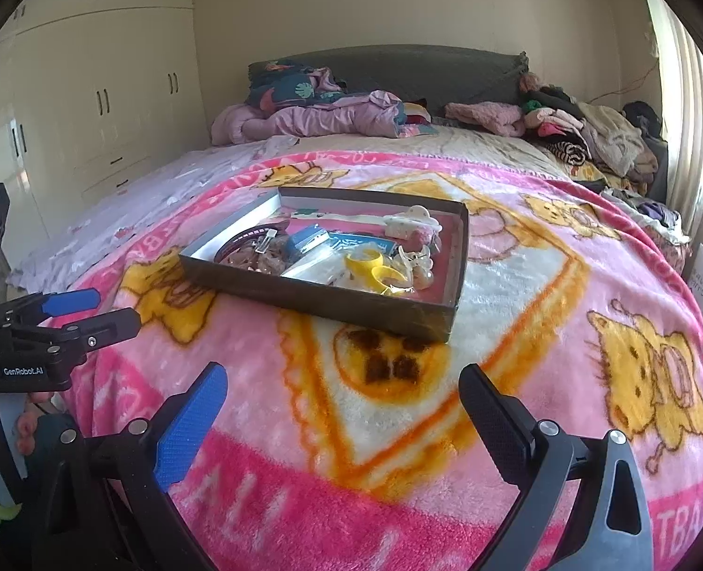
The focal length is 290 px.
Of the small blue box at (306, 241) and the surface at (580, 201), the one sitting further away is the surface at (580, 201).
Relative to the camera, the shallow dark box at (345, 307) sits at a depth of 23 cm.
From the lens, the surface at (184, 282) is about 31 cm away.
